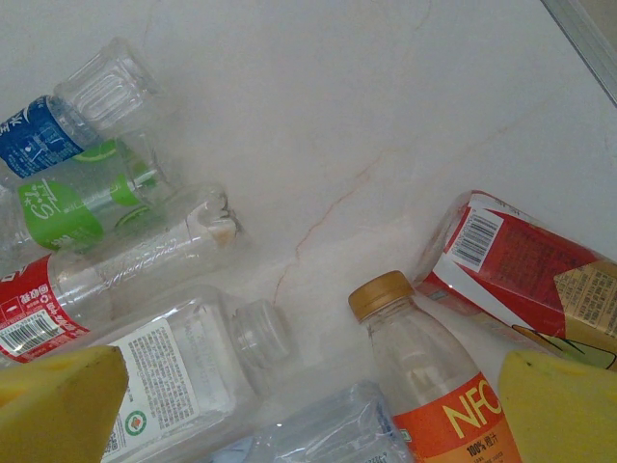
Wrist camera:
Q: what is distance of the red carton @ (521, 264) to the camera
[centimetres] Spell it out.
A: Twenty centimetres
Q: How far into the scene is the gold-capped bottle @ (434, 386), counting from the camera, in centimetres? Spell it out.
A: Twenty-one centimetres
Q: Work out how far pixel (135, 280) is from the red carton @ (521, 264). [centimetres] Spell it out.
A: Twenty-three centimetres
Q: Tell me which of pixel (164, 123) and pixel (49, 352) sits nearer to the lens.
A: Pixel (49, 352)
